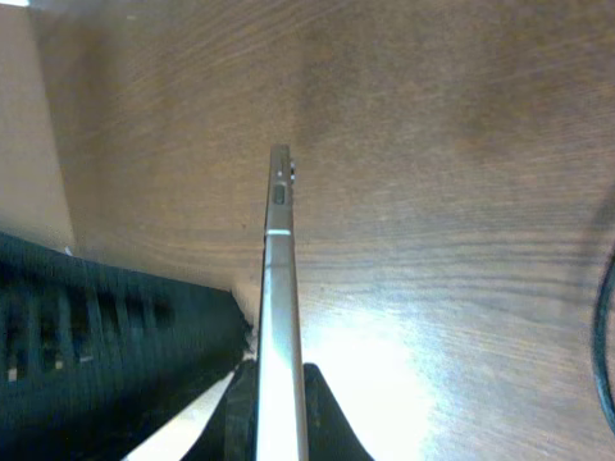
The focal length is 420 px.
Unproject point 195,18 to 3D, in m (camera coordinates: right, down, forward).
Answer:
(-0.093, -0.176, 0.338)

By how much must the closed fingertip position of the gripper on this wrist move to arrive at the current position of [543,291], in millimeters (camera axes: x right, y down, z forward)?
(108, -8, 92)

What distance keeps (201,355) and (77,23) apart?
61.0cm

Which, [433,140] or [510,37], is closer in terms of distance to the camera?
[510,37]

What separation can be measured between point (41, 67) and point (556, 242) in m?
0.80

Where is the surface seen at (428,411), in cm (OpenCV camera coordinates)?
(6.9, 10.4, 24.2)

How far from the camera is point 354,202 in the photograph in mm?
254

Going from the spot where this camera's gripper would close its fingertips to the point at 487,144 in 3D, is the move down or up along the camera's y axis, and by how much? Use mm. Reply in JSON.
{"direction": "up", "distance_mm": 74}

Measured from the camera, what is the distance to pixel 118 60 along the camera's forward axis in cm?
45.7

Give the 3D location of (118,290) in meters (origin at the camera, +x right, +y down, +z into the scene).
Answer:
(-0.037, 0.012, 0.080)

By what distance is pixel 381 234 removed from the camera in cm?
24.3

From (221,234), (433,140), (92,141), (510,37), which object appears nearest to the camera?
(510,37)

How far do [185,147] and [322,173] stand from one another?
176 millimetres

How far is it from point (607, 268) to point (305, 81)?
18.9 centimetres

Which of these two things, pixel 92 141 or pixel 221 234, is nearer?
pixel 221 234

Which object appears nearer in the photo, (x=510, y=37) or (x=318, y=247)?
(x=510, y=37)

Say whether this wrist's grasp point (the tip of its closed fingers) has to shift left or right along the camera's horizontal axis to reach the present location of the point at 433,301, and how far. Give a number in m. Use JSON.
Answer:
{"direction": "right", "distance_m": 0.072}

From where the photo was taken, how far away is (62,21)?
22.41 inches

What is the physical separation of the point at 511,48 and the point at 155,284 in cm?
17.4

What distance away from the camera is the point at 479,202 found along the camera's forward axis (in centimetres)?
20.0

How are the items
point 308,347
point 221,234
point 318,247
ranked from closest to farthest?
point 318,247 < point 308,347 < point 221,234

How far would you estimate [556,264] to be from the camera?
0.18 metres

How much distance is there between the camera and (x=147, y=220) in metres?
0.48

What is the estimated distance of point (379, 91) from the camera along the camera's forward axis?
0.745ft

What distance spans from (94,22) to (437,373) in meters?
0.53

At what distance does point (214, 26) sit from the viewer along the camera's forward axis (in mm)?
320

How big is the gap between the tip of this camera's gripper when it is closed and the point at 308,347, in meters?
0.22
